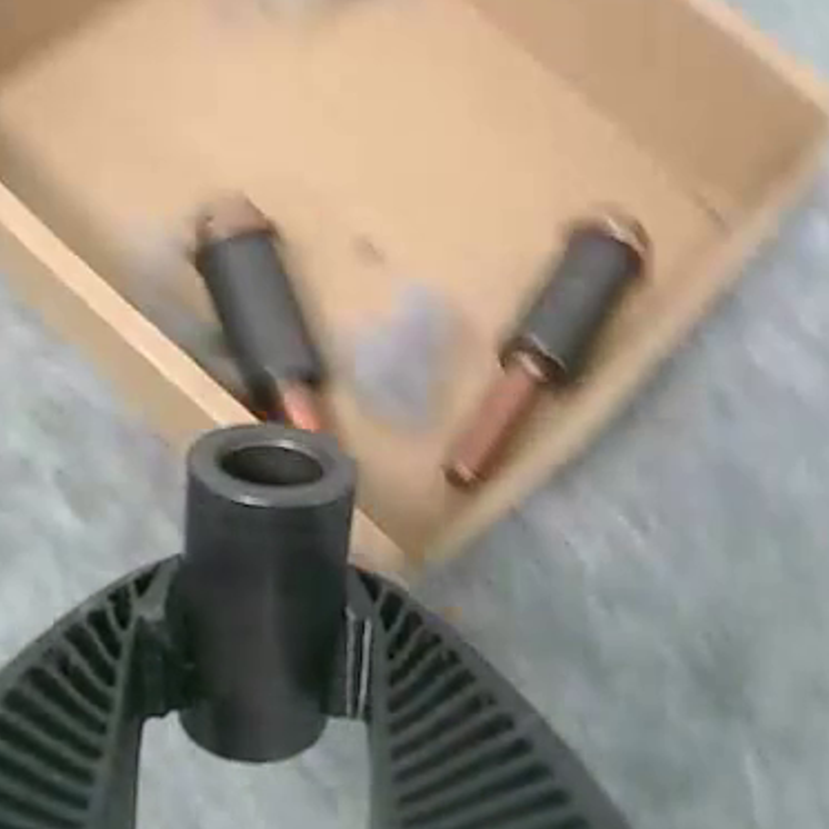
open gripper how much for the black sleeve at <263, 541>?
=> 2 centimetres
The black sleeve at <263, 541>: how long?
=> 4 centimetres
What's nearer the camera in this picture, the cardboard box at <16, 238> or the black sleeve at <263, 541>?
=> The black sleeve
